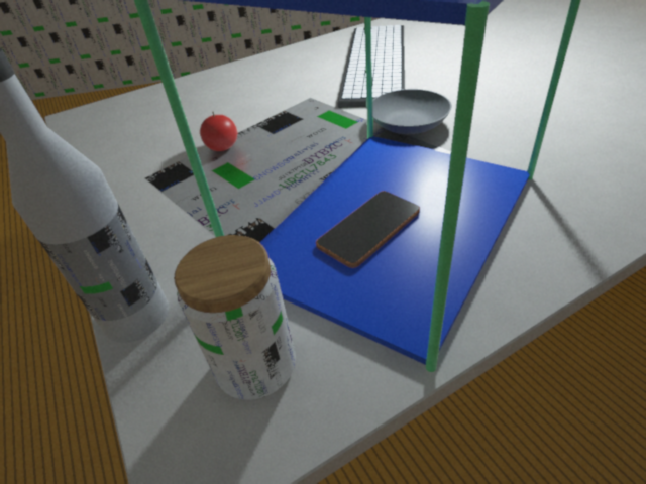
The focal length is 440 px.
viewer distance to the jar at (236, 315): 0.342 metres.
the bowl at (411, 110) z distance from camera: 0.818 metres.
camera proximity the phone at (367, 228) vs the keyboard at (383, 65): The phone.
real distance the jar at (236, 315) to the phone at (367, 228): 0.268 metres.
